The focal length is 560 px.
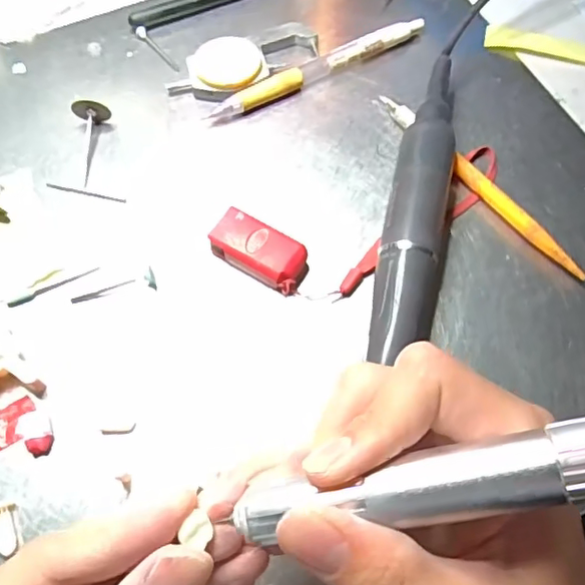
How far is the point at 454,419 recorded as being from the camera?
0.491ft

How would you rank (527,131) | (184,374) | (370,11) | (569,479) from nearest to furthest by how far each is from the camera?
(569,479) < (184,374) < (527,131) < (370,11)

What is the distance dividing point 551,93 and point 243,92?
17.8 centimetres

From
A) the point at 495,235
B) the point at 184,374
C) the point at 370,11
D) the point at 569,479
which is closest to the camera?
the point at 569,479

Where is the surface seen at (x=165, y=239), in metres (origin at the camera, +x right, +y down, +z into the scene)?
(-0.063, -0.026, 0.278)

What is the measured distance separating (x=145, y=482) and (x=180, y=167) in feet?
0.523

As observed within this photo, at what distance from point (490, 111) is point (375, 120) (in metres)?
0.067

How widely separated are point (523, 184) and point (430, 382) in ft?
0.604

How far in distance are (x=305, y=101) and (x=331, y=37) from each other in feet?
0.191

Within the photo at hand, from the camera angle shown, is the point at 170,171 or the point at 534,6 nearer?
the point at 170,171

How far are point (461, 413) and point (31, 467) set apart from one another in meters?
0.176

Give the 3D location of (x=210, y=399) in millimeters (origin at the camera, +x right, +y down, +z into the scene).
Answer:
(-36, 47, 246)

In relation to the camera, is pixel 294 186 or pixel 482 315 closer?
pixel 482 315

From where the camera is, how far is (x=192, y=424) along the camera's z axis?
0.241m

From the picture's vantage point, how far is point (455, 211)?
28.5 centimetres

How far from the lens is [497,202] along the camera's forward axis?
0.280 meters

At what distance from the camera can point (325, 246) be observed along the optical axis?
0.275m

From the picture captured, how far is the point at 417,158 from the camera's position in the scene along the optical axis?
271mm

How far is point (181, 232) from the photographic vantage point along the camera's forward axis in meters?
0.280

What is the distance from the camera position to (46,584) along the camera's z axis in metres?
0.155

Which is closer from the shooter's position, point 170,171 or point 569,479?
point 569,479

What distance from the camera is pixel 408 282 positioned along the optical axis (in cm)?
24.4

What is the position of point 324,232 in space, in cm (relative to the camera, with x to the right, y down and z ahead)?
(1.6, -3.0, 27.9)
